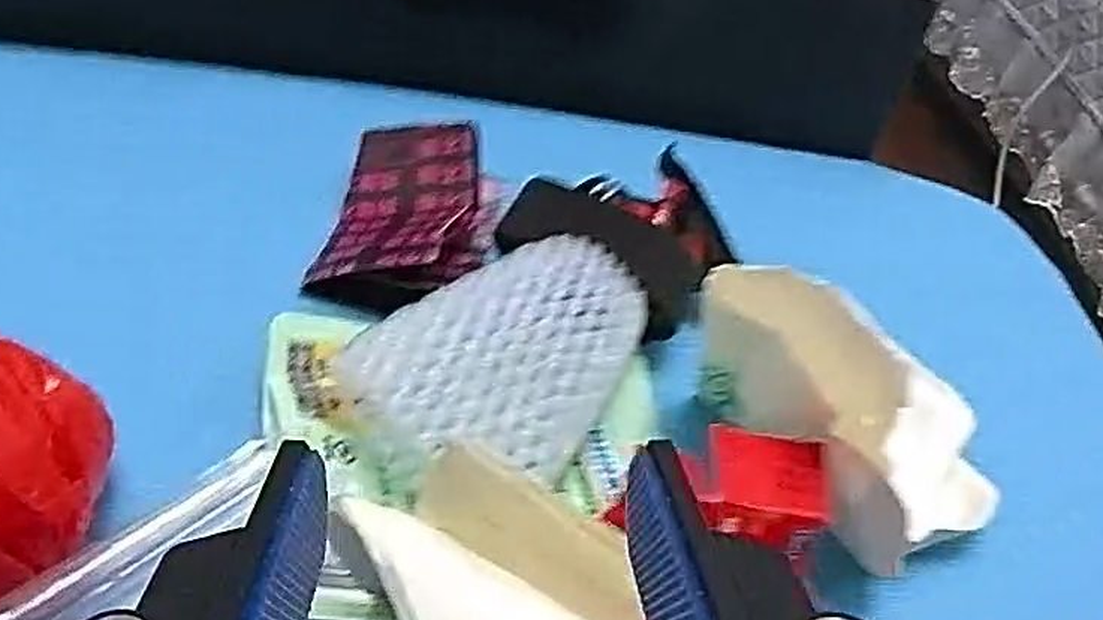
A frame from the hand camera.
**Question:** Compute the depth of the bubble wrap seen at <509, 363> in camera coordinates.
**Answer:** ~238 millimeters

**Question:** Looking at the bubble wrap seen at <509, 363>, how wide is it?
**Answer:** ~58 millimeters

